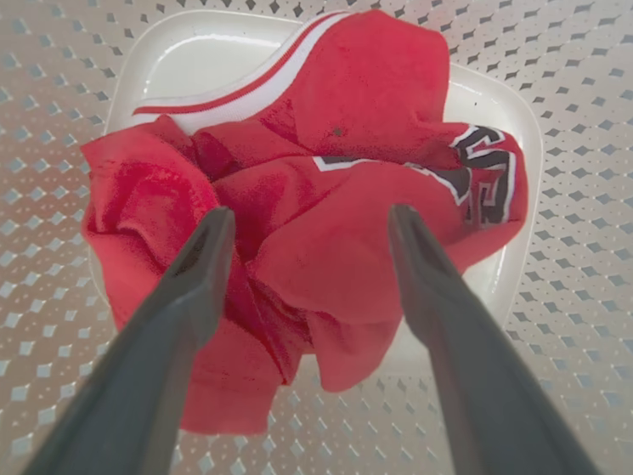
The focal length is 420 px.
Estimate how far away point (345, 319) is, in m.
0.157
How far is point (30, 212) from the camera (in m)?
0.170
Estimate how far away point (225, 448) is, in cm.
18.4
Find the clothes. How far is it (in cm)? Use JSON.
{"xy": [358, 94], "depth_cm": 19.8}
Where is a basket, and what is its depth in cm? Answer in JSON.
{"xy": [630, 52], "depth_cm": 17.7}
